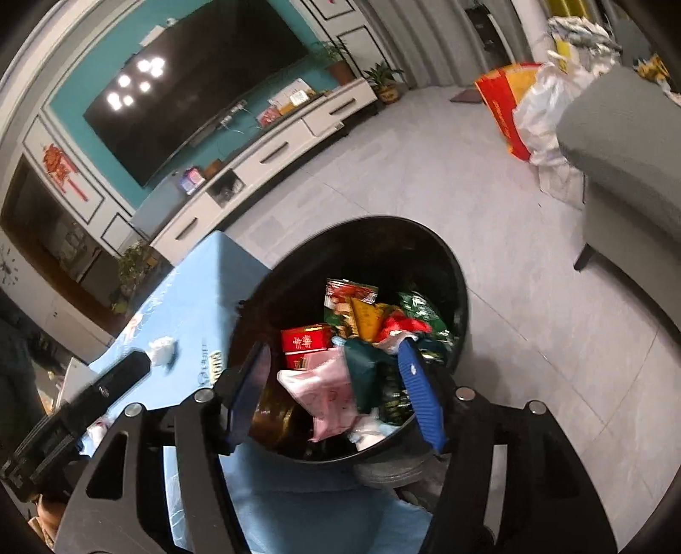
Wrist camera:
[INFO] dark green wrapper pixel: column 366, row 375
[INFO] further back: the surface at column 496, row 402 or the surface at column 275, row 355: The surface at column 496, row 402.
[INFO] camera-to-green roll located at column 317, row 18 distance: Not visible.
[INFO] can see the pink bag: Yes.
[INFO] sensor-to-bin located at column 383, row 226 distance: 23.9 centimetres.
